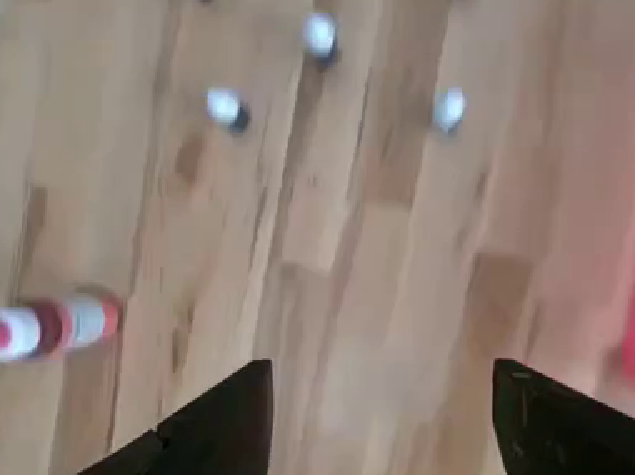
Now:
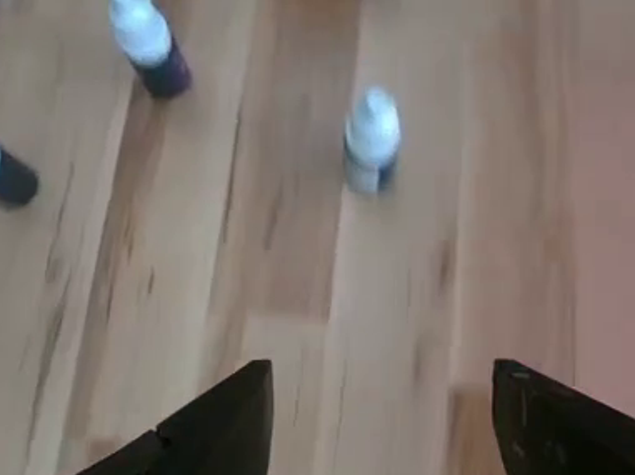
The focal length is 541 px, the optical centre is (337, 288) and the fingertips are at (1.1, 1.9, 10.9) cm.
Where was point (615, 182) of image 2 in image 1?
[594, 137]
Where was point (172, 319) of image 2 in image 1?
[326, 202]
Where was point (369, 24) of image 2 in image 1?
[453, 20]
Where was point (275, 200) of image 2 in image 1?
[387, 136]
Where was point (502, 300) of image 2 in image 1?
[512, 206]
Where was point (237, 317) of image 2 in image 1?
[361, 203]
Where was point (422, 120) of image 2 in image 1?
[480, 90]
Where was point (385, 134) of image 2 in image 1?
[455, 114]
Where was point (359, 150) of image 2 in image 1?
[438, 112]
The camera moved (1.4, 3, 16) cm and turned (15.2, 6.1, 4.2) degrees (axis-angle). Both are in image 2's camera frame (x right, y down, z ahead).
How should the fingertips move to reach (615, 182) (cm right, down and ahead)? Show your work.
Same point in image 1: (594, 137)
Lens distortion: small
With the camera's turn undone = (594, 137) rotated by (-15.2, -6.1, -4.2) degrees = (512, 273)
Shift in x = 512 - 615 = -103 px
Pixels from centre = 512 - 337 = 175 px
Depth = (focal length × move right - pixels from centre × move ahead) / shift = (541 × 1.4 - 175 × 16) / (-103) = (757.4 - 2800) / (-103) = -2042.6 / (-103) = 19.8 cm
Right of the camera = (x - centre x) × depth / focal length = (615 - 337) × 19.8 / 541 = 10.2 cm
Down from the camera = (y - centre y) × depth / focal length = (182 - 288) × 19.8 / 541 = -3.9 cm
From the fingertips = (right, down, depth) - fingertips = (10.2, -3.9, 19.8) - (1.1, 1.9, 10.9) = (9.1, -5.8, 8.9) cm
Is that point where the fingertips would close? no
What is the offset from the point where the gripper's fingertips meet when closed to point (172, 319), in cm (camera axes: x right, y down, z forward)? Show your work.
Same point in image 1: (326, 202)
Lens distortion: small
With the camera's turn undone = (326, 202) rotated by (-15.2, -6.1, -4.2) degrees = (267, 350)
Shift in x = 267 - 172 = 95 px
Pixels from centre = 267 - 337 = -70 px
Depth = (focal length × move right - pixels from centre × move ahead) / shift = (541 × 1.4 - (-70) × 16) / 95 = (757.4 - (-1120)) / 95 = 1877.4 / 95 = 19.8 cm
Right of the camera = (x - centre x) × depth / focal length = (172 - 337) × 19.8 / 541 = -6.0 cm
Down from the camera = (y - centre y) × depth / focal length = (319 - 288) × 19.8 / 541 = 1.1 cm
From the fingertips = (right, down, depth) - fingertips = (-6.0, 1.1, 19.8) - (1.1, 1.9, 10.9) = (-7.1, -0.8, 8.9) cm
Is that point where the fingertips would close? no
